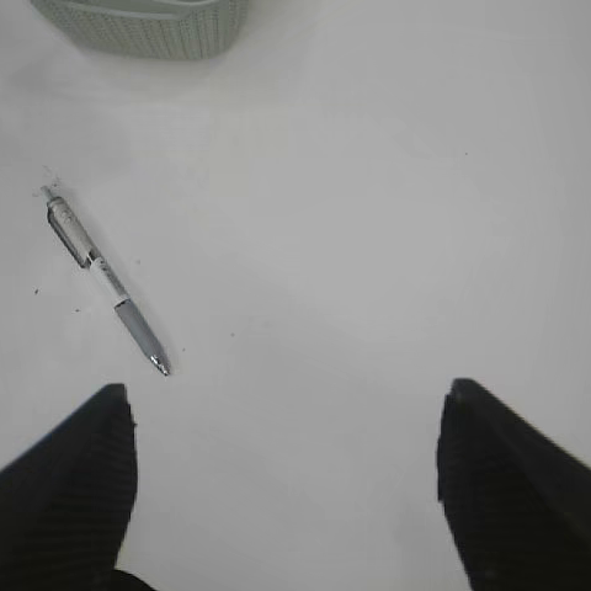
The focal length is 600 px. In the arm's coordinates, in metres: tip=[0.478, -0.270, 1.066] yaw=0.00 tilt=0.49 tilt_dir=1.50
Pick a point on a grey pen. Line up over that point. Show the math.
Grey pen: pixel (62, 221)
Where the gripper would land: (260, 336)
Gap right in the picture ≈ -0.129 m
Gap up in the picture ≈ 0.077 m
Picture right, in the arm's axes = (cos(yaw), sin(yaw)) = (cos(0.00), sin(0.00)) = (1.000, 0.000)
Picture up, in the arm's axes = (-sin(yaw), cos(yaw)) = (0.000, 1.000)
Move = gap right × picture right + gap up × picture up = -0.129 × (1.000, 0.000) + 0.077 × (0.000, 1.000) = (-0.129, 0.077) m
Target = tip + move = (0.478, -0.270) + (-0.129, 0.077) = (0.349, -0.193) m
Distance to move = √((-0.129)² + 0.077²) = 0.150 m
Lined up to begin with (within 0.02 m)? 0.150 ≥ 0.02, so no
